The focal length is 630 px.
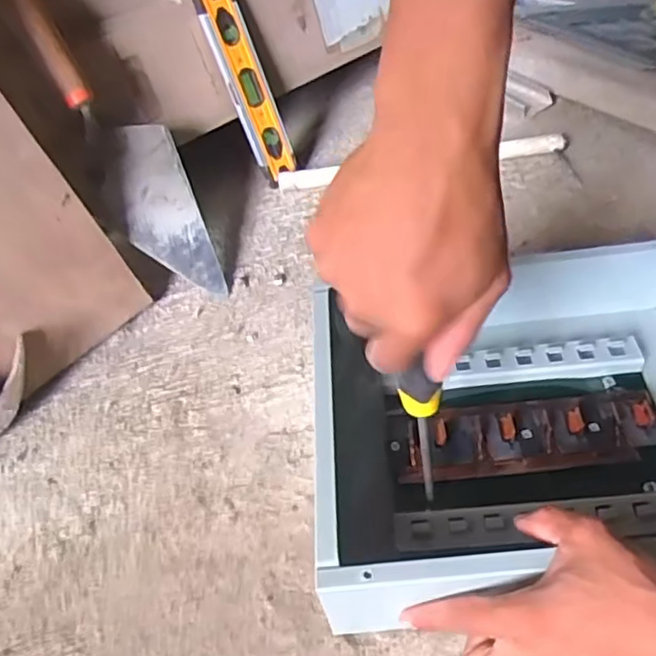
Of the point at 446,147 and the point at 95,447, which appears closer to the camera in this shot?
the point at 446,147

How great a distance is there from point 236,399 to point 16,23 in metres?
0.377

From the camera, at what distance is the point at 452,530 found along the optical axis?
16.39 inches

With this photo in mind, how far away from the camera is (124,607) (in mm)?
438

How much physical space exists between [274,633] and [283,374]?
21.2 cm

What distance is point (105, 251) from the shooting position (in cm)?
57.9

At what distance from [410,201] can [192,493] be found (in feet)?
1.066

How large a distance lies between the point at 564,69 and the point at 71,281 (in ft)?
1.917

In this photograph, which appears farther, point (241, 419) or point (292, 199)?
point (292, 199)

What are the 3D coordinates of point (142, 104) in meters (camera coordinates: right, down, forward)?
(-0.189, -0.229, 0.654)

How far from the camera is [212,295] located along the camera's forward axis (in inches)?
24.65

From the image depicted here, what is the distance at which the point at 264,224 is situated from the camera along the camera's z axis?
2.277 feet

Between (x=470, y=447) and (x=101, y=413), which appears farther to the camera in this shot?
(x=101, y=413)

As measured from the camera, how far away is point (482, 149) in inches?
9.82

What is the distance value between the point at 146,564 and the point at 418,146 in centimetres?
35.8

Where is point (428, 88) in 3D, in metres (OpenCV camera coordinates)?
(0.038, -0.091, 0.237)

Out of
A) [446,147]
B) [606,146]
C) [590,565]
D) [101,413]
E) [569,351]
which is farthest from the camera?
[606,146]

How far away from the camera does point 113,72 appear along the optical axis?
0.630 meters

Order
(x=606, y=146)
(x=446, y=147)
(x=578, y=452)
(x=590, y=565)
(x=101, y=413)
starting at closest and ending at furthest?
1. (x=446, y=147)
2. (x=590, y=565)
3. (x=578, y=452)
4. (x=101, y=413)
5. (x=606, y=146)

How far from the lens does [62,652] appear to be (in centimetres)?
42.2

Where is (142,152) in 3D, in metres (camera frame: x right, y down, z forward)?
(-0.182, -0.172, 0.628)

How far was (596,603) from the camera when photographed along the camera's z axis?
0.998ft

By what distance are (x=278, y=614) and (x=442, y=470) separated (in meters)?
0.148
